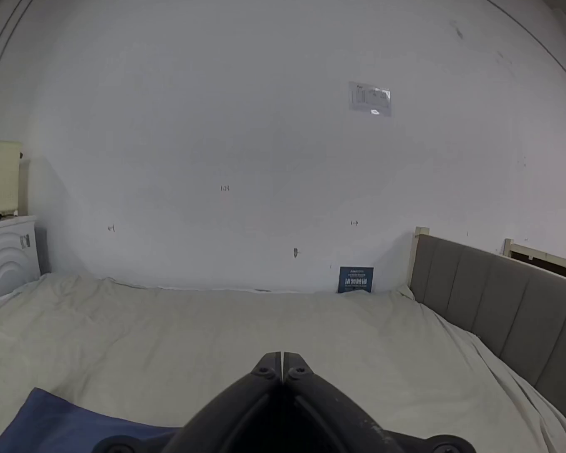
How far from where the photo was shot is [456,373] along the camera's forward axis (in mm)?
409

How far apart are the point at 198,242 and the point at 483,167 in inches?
65.82

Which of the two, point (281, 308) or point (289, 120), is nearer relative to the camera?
point (281, 308)

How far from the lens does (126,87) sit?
3.214ft

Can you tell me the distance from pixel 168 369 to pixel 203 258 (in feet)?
2.186

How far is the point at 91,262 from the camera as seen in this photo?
3.468 ft

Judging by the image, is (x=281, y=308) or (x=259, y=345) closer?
(x=259, y=345)

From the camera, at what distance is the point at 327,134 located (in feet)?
3.442

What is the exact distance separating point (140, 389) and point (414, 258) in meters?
1.162

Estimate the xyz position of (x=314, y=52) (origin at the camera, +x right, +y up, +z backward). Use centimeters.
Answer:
(15.6, 89.1, -100.5)

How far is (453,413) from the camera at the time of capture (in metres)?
0.291

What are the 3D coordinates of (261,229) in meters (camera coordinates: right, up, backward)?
(-0.098, -0.013, -1.077)

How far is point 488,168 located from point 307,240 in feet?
4.034

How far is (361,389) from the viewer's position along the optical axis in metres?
0.418

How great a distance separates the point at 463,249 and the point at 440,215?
484mm

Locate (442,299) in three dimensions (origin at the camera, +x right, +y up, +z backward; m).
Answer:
(0.612, -0.263, -0.742)

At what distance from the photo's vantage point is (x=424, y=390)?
382 millimetres

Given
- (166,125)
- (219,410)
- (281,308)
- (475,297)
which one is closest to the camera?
(219,410)

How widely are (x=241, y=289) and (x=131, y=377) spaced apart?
687 millimetres

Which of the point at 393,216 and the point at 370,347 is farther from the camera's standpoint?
the point at 393,216

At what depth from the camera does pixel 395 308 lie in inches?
33.43

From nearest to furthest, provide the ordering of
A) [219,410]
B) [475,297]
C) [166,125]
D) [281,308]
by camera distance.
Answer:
1. [219,410]
2. [475,297]
3. [281,308]
4. [166,125]

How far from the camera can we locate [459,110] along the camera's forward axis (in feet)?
3.427
